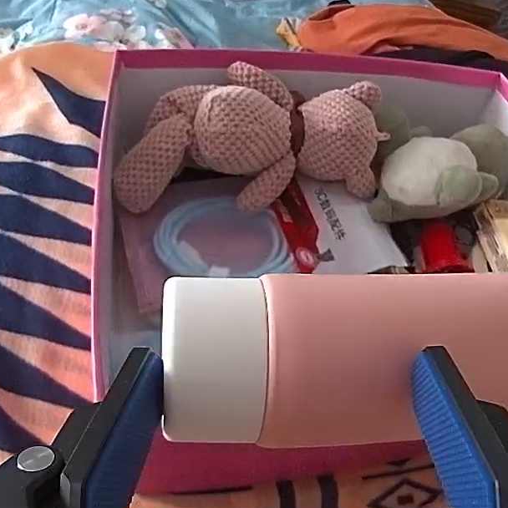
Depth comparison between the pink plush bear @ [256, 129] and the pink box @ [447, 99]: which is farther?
pink box
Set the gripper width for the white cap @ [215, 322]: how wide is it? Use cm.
2.3
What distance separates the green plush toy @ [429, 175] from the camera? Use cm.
31.0
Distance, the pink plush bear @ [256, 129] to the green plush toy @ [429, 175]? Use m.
0.109
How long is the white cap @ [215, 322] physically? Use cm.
3.8
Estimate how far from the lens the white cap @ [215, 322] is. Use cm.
11.1
